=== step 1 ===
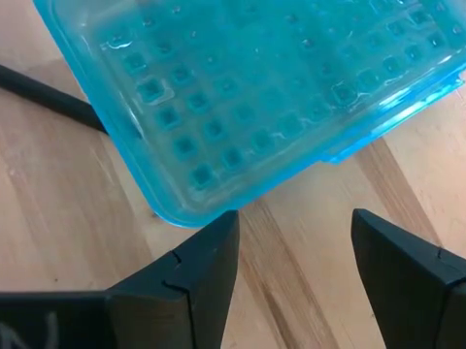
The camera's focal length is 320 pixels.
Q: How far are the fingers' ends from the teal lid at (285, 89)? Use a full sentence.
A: The separation between the fingertips and the teal lid at (285, 89) measures 0.081 metres.
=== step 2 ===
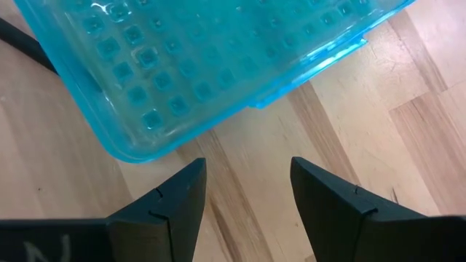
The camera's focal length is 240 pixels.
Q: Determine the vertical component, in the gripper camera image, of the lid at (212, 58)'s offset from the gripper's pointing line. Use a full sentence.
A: For the arm to point straight at the lid at (212, 58), its up/down shift in the gripper's own frame is 0.046 metres up.
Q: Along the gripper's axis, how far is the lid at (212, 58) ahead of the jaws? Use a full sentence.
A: Moving straight along its axis, the tool tip reaches the level of the lid at (212, 58) after 0.058 metres.
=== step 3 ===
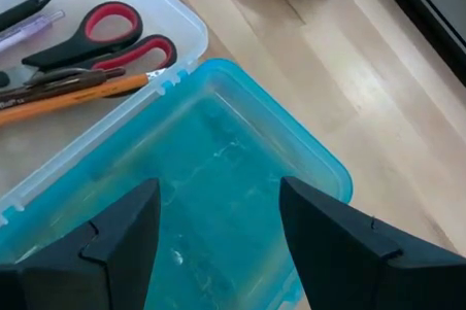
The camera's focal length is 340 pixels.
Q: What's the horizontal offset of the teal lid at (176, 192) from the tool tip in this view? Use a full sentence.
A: To be in line with the teal lid at (176, 192), the fingertips should slide 0.024 metres to the left.
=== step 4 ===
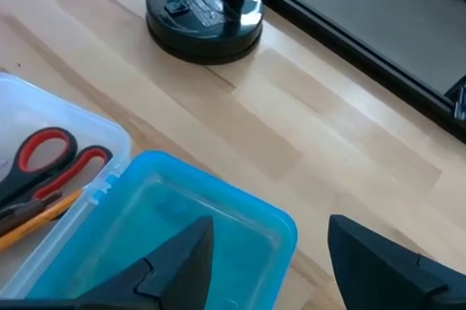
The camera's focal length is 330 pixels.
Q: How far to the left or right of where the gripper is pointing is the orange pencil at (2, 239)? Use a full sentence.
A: Centering the tool tip on the orange pencil at (2, 239) calls for a sideways translation of 0.169 metres to the left.
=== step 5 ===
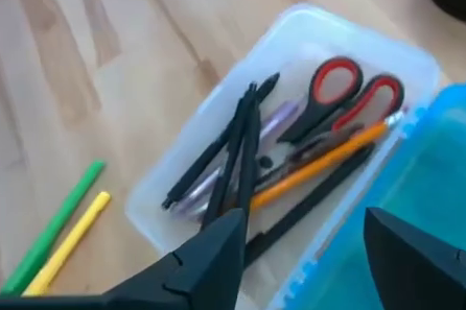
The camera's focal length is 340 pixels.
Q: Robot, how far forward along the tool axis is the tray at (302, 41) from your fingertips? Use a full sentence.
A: The remaining forward travel before the fingers are even with the tray at (302, 41) is 0.210 metres.
